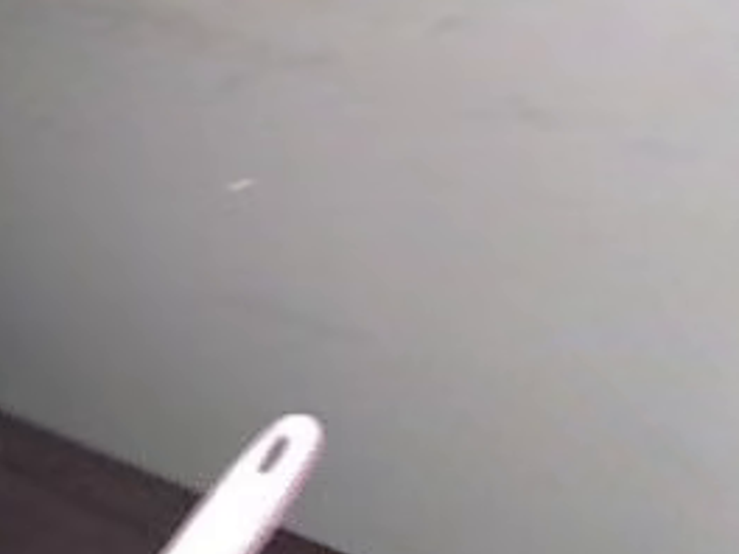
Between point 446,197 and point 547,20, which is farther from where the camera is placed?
point 446,197

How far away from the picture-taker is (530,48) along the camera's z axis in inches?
27.36

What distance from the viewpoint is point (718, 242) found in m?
0.69

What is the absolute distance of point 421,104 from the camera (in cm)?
73.1

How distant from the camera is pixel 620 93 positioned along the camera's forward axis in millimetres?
685

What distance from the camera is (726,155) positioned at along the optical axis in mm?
675

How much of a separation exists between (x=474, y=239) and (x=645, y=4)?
0.18 meters

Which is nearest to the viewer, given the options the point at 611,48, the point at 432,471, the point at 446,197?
the point at 611,48

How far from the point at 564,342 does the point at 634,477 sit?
3.97 inches

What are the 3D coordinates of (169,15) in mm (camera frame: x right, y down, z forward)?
(-143, -188, 777)

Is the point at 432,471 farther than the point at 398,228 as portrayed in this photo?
Yes

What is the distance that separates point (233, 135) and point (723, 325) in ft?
1.13

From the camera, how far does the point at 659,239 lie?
0.70 meters

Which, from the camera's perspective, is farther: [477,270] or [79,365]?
[79,365]

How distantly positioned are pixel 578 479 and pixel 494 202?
198 mm

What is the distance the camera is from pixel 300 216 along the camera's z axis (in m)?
0.79

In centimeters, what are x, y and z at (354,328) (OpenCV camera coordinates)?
(-1.3, 3.7, 80.1)

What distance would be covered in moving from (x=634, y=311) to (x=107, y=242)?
399 mm

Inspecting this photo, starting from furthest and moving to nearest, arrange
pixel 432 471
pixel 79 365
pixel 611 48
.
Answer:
pixel 79 365 > pixel 432 471 > pixel 611 48

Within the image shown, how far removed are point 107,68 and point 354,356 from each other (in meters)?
0.28

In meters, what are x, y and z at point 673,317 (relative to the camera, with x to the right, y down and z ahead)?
(0.184, 0.025, 0.716)

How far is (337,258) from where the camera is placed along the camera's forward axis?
790 millimetres

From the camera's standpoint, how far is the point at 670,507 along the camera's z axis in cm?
75.7
